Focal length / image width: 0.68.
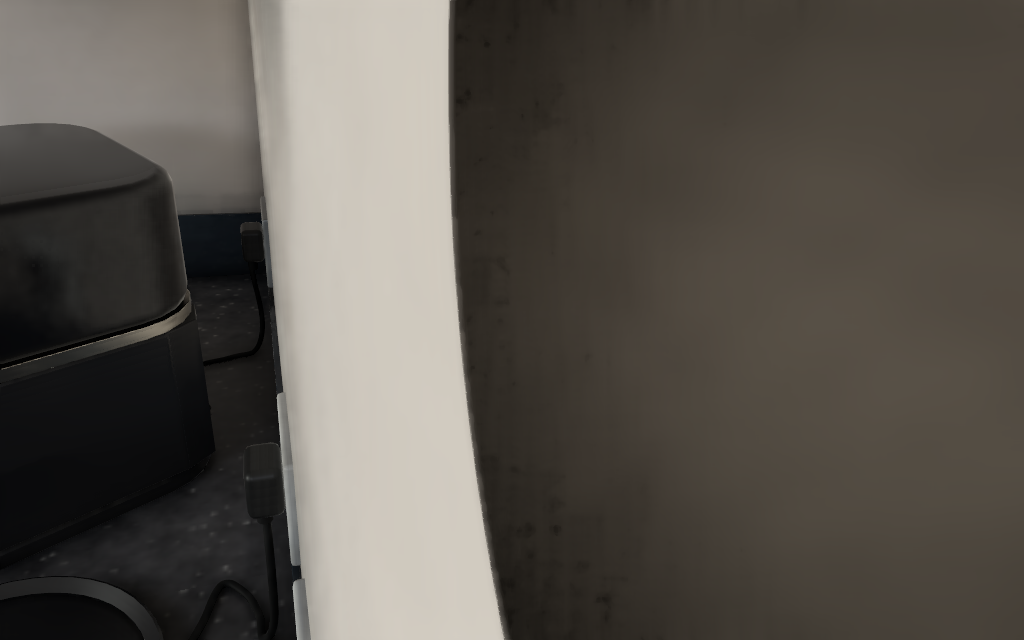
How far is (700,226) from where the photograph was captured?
0.18 m

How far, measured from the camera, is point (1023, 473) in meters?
0.11

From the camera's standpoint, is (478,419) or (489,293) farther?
(478,419)

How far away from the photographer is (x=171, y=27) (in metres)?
0.93

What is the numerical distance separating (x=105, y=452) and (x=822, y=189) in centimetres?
63.6

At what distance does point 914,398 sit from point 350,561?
0.10 metres

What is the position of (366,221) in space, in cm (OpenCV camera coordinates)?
(-0.7, -0.5, 3.6)

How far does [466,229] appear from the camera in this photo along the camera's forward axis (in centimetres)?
38.7

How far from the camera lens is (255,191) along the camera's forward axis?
1056mm

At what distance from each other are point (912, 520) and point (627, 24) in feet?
0.49

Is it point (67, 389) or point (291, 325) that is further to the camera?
point (67, 389)

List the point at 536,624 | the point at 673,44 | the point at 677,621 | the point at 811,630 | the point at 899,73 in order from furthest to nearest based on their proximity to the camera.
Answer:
the point at 536,624, the point at 677,621, the point at 673,44, the point at 811,630, the point at 899,73

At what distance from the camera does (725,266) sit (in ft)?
0.56

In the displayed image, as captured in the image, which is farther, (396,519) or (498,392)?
(498,392)

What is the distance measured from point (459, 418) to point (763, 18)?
15.7 cm

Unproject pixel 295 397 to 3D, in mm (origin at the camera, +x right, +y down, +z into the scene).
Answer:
(-66, 24, 217)

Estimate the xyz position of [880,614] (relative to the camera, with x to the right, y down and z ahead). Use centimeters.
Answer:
(7.0, 5.6, 13.5)

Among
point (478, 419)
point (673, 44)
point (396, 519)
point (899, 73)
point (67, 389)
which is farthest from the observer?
point (67, 389)

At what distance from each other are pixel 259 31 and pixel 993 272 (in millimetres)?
270

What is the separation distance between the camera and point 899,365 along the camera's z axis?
0.13 metres

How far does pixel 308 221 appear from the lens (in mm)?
82

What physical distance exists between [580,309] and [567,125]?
0.215 ft

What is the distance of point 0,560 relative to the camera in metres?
0.57
